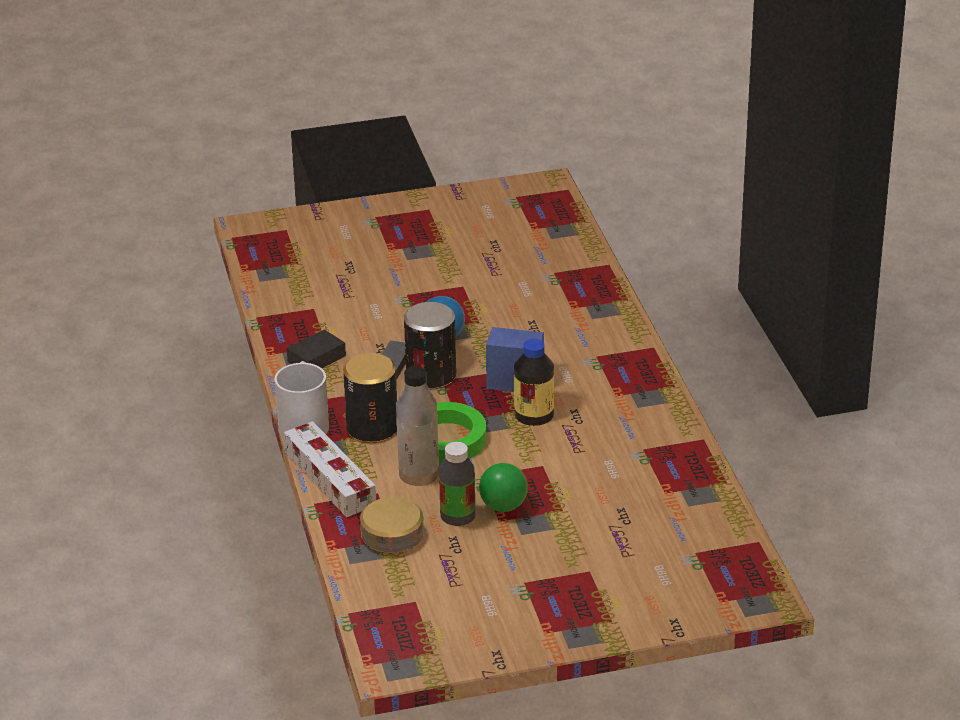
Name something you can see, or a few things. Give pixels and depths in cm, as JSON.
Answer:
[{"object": "mug", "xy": [301, 396], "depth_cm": 340.7}]

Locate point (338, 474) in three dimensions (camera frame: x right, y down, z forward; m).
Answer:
(-0.194, 0.157, 3.333)

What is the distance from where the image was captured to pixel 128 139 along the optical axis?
5629 mm

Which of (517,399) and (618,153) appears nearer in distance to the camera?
(517,399)

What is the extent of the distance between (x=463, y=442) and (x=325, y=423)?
0.673 feet

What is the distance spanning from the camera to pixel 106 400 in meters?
4.79

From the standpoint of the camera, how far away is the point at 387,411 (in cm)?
342.7

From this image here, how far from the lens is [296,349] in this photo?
3600 mm

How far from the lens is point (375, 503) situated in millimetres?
3283

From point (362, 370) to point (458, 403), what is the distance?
16.2cm

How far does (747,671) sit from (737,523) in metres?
0.89

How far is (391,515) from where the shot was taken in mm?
3261

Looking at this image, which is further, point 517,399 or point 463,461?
point 517,399

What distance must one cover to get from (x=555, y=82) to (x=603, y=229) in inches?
26.40

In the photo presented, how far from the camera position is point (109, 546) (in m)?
4.42

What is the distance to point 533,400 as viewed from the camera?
11.331 ft

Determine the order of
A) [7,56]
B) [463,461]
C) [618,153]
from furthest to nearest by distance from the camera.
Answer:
[7,56] > [618,153] > [463,461]

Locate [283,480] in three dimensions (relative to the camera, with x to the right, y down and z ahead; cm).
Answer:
(-37.0, 22.7, 457.0)
